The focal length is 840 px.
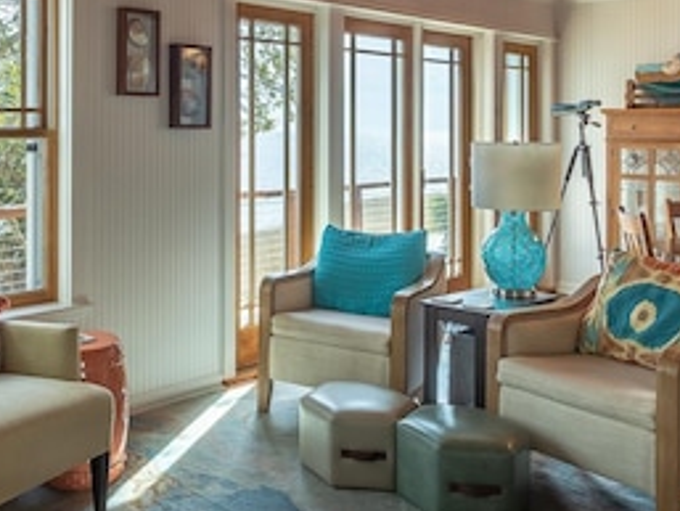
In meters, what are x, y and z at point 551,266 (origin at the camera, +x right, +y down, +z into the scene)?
(1.62, 0.04, 7.30)

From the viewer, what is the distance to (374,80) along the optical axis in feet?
18.1

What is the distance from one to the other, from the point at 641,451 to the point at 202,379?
210cm

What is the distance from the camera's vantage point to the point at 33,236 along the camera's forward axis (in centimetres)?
364

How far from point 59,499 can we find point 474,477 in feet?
4.83

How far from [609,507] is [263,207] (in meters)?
2.26

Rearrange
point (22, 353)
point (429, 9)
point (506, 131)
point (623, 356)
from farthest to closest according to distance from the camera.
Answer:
point (506, 131) → point (429, 9) → point (623, 356) → point (22, 353)

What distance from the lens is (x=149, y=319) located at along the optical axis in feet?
13.4

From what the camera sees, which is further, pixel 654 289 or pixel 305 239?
pixel 305 239

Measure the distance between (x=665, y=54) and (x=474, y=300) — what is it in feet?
11.9

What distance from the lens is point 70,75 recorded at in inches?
139

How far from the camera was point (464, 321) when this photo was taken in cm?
383

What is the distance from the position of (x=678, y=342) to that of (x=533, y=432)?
0.60 meters

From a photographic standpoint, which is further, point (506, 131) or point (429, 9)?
point (506, 131)

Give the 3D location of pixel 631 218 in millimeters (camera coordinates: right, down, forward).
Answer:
(1546, -237, 5073)

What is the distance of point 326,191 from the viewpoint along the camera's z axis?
16.9 ft

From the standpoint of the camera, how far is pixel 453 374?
429cm

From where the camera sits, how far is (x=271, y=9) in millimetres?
4646

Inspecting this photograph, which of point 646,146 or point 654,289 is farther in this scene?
point 646,146

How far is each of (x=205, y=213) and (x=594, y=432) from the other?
202 cm

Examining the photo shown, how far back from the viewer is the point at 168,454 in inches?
142

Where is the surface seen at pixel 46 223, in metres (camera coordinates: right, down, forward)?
(-1.32, -0.13, 3.63)

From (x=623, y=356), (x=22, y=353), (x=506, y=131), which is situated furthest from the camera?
(x=506, y=131)
